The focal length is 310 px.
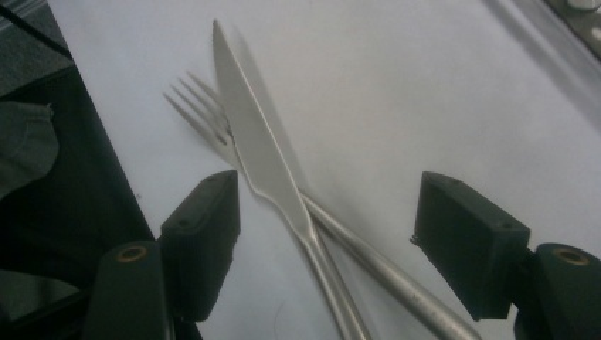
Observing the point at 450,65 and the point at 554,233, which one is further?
the point at 450,65

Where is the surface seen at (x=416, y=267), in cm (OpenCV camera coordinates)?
(5.6, 4.7, 14.9)

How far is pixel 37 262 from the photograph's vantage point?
0.723ft

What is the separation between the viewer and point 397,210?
15.5cm

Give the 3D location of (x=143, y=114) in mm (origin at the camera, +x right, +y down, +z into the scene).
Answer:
(-91, -33, 179)

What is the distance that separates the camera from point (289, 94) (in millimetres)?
172

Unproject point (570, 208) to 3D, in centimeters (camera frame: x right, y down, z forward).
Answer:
(13.0, 1.9, 14.7)

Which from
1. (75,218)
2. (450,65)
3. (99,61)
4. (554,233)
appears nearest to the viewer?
(554,233)

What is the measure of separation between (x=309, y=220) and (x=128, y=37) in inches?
6.25

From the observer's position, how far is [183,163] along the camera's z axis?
0.171m

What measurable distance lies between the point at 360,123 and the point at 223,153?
0.076m

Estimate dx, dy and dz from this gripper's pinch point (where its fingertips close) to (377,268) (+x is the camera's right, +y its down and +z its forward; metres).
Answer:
(0.028, 0.041, 0.035)

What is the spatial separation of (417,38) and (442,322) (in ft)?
0.482

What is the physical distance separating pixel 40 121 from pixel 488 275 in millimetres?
295

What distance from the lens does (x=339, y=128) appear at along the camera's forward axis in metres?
0.166

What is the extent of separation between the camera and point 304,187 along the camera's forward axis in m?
0.162

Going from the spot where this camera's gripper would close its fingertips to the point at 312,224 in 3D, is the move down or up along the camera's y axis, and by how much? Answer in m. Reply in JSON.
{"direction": "down", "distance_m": 0.021}

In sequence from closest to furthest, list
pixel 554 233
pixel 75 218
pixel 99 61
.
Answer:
pixel 554 233, pixel 99 61, pixel 75 218

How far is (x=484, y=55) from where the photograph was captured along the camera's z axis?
0.166 metres

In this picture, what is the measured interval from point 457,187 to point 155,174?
0.151 m

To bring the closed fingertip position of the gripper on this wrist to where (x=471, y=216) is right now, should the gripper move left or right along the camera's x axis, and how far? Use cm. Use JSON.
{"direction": "right", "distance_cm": 3.2}

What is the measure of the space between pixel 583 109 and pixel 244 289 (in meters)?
0.195

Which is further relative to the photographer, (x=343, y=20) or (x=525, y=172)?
(x=343, y=20)

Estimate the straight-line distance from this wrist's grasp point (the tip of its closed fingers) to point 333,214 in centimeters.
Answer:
4.8

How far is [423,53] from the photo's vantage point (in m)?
0.169

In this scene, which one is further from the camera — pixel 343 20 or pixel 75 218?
pixel 75 218

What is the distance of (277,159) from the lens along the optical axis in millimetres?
166
